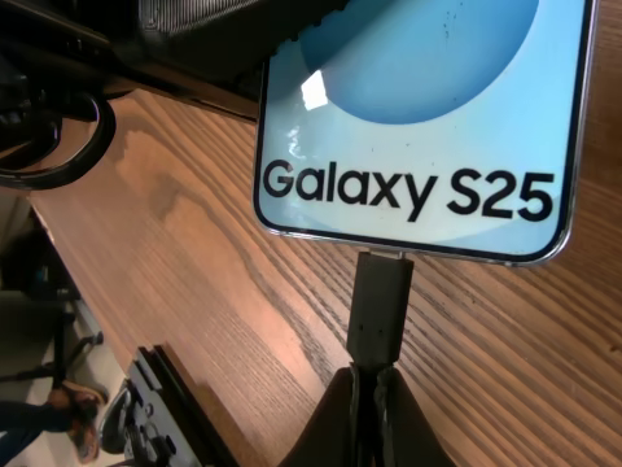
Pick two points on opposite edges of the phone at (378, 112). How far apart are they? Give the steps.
Actual size ≈ 6.9 cm
Opposite edges: (262, 100), (580, 135)
Apparent size = √((580 − 262)² + (135 − 100)²) = 320 px
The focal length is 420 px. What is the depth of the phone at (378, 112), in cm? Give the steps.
Depth = focal length × actual size / apparent size = 420 × 6.9 / 320 = 9.1 cm
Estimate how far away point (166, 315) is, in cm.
35.9
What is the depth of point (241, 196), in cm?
32.2
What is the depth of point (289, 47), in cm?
9.7
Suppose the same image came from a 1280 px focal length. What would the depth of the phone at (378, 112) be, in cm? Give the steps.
Depth = focal length × actual size / apparent size = 1280 × 6.9 / 320 = 27.6 cm
